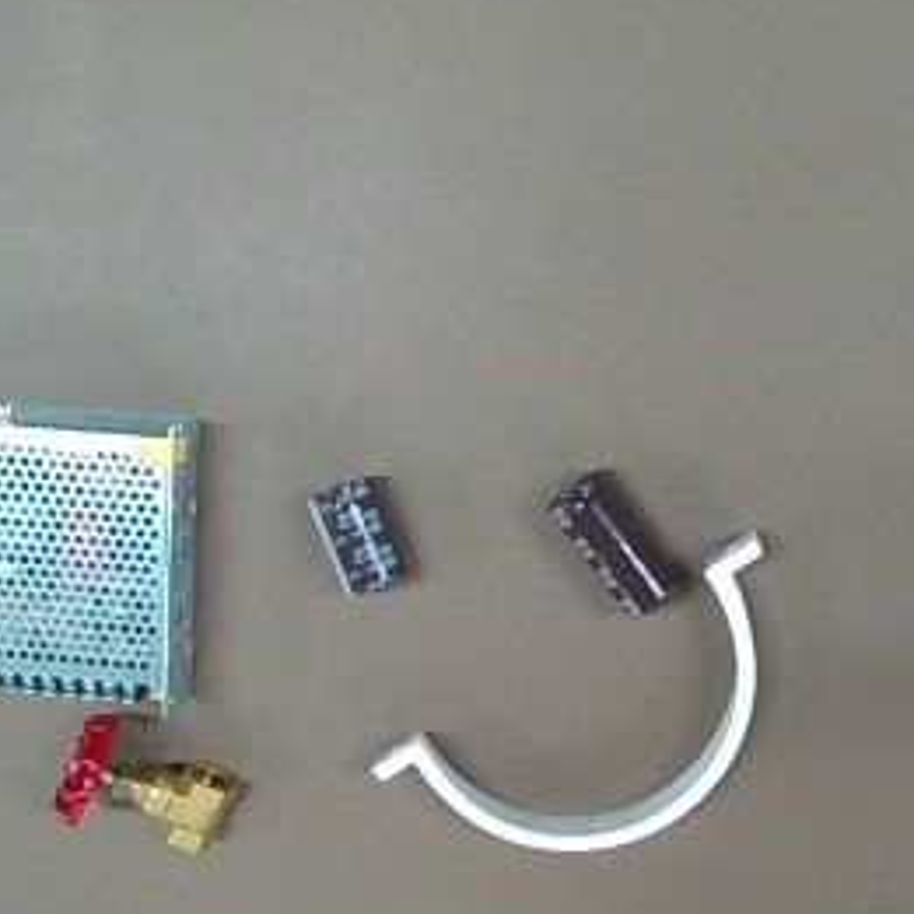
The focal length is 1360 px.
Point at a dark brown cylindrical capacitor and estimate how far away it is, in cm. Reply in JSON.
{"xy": [597, 520], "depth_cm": 58.2}
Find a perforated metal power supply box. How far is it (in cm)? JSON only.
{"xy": [68, 502], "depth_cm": 58.0}
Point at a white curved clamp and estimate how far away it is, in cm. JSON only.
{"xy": [614, 828], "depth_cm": 61.0}
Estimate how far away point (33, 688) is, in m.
0.599
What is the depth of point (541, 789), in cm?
62.7
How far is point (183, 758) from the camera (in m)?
0.635
